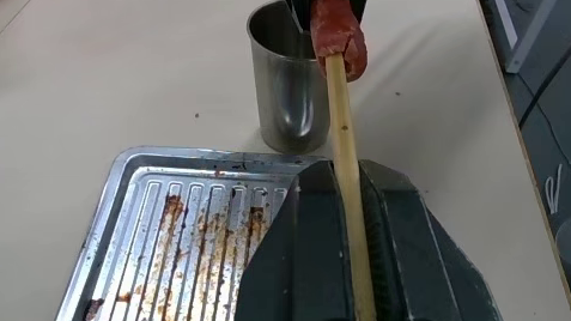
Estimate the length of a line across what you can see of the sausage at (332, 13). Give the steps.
True span: about 1.2 cm
Endpoints: (310, 20), (351, 9)
Span in the image = sqrt((351 - 310)^2 + (20 - 9)^2) = 42 px
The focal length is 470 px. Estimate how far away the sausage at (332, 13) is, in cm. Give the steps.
Distance from the camera = focal length * true span / span in the image = 470 * 1.2 / 42 = 13.4 cm
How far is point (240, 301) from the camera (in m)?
0.063
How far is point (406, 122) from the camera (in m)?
0.329
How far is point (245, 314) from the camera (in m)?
0.061
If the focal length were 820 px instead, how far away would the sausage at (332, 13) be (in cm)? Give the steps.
Distance from the camera = focal length * true span / span in the image = 820 * 1.2 / 42 = 23.4 cm
